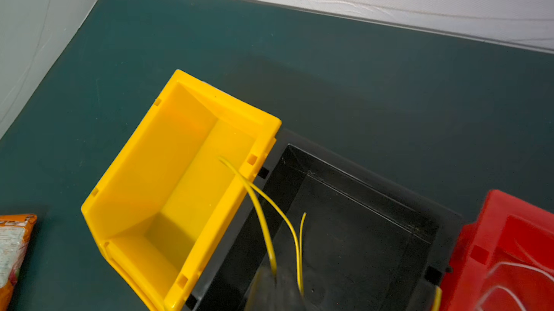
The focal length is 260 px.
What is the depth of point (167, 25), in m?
0.414
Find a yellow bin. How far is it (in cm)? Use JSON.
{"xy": [159, 209], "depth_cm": 26.9}
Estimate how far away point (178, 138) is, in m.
0.257
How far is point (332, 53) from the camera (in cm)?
31.0
